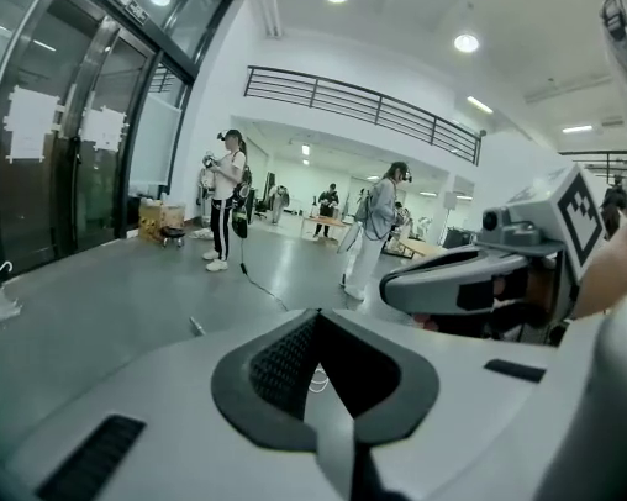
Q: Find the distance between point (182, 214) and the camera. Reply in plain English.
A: The depth of point (182, 214) is 2.48 m.
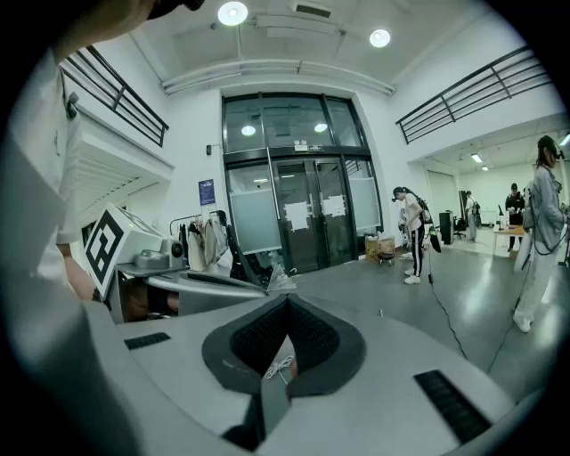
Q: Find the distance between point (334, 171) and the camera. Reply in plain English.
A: The depth of point (334, 171) is 2.84 m.
